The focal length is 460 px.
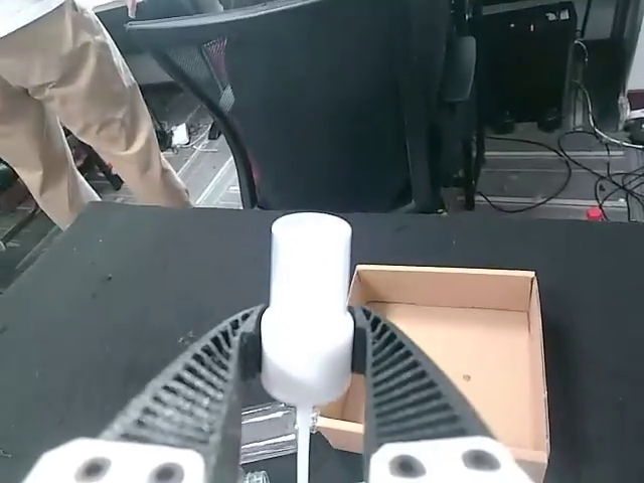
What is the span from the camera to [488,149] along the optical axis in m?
1.461

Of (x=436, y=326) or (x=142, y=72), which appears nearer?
(x=436, y=326)

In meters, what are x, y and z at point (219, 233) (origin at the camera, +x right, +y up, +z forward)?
(-0.121, 0.004, 0.573)

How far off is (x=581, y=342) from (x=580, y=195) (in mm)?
1044

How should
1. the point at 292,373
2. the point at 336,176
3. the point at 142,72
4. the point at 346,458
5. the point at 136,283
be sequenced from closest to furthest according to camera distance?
the point at 292,373 < the point at 346,458 < the point at 136,283 < the point at 336,176 < the point at 142,72

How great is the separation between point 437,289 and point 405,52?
0.369 meters

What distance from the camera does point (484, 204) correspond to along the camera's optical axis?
1.326 meters

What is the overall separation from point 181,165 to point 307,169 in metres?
1.259

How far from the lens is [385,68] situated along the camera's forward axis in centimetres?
64.9

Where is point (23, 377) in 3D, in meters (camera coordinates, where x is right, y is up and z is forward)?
(-0.326, -0.157, 0.508)

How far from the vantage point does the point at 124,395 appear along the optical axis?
45.7 cm

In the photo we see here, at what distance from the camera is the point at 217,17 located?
25.13 inches

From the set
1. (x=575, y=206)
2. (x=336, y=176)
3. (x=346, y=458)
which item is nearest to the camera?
(x=346, y=458)

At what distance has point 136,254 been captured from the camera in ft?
1.941

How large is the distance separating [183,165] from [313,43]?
1401mm

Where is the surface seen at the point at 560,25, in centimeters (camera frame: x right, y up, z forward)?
(67.2, 58.1, 125.1)

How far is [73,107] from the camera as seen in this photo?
108.8 centimetres

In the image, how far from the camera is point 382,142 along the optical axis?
74.3 cm

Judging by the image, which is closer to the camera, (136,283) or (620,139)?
(136,283)

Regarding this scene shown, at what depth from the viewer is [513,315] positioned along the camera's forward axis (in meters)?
0.400

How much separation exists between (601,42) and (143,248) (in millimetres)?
1527

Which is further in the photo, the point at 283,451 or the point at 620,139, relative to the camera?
the point at 620,139

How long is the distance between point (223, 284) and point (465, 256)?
0.865 feet
